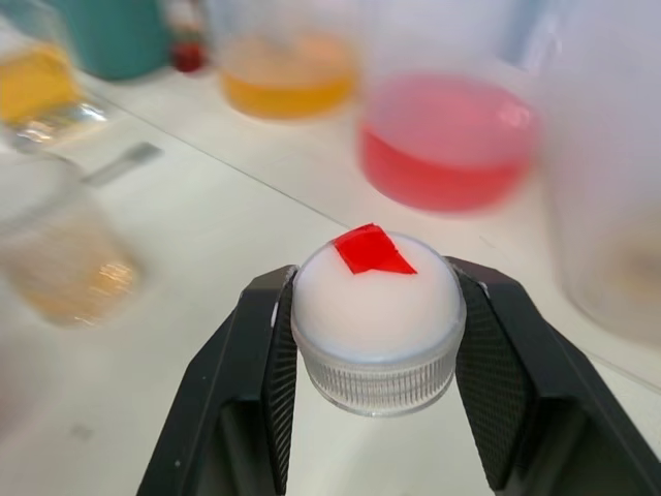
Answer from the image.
### Tell me if the white cap at <376, 311> would slide into a 2 inches opening without touching the sides.
yes

### How much distance separates the camera from the white cap at <376, 311> in inches? Just the number.
3.0

